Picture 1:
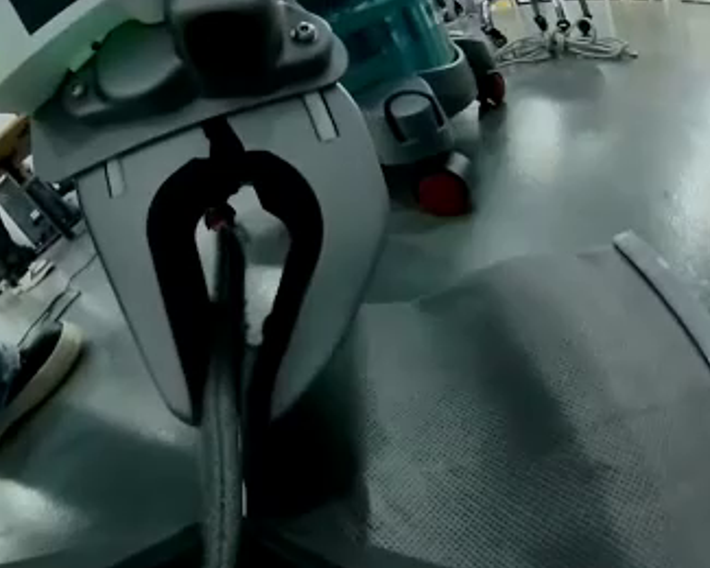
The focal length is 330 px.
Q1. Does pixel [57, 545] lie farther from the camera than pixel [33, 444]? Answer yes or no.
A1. no

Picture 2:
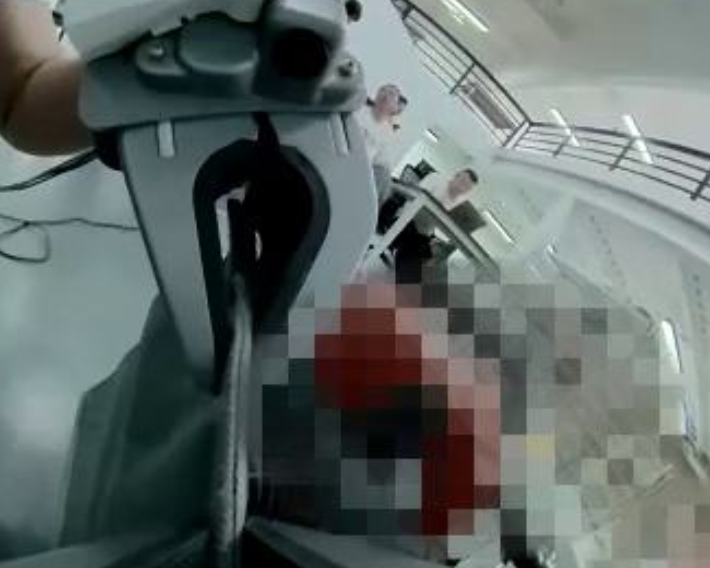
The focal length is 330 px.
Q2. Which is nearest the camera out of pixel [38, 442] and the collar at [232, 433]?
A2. the collar at [232, 433]

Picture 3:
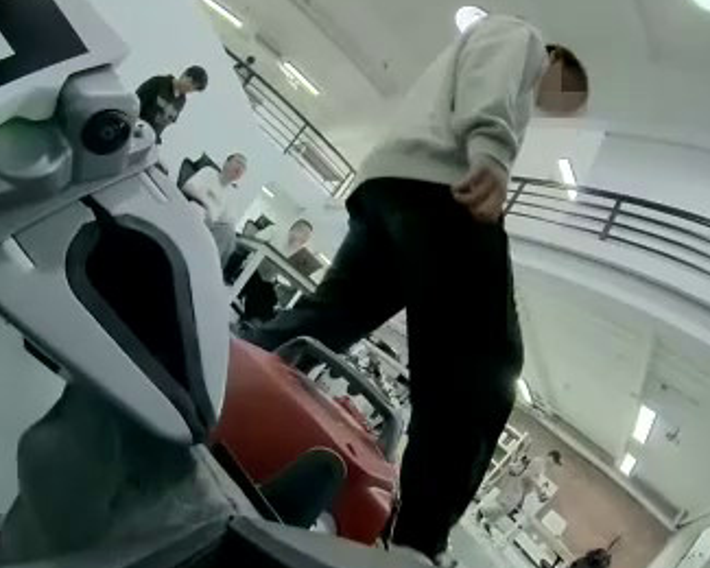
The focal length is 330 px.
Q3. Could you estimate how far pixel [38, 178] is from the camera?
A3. 7 cm

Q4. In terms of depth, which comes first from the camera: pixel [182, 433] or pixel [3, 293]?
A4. pixel [3, 293]

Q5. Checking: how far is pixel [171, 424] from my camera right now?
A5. 8 cm

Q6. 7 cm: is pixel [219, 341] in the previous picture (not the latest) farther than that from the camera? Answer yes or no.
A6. yes

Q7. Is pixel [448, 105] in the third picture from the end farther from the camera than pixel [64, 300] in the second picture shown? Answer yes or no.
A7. no

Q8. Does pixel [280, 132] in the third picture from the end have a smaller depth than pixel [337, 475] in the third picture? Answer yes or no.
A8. yes

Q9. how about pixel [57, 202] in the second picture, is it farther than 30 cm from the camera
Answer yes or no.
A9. yes

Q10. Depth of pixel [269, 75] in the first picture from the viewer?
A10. 11 cm

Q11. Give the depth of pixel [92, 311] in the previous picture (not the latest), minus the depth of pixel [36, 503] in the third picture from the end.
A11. 35 cm

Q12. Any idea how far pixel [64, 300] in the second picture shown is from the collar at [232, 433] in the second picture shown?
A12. 64 cm

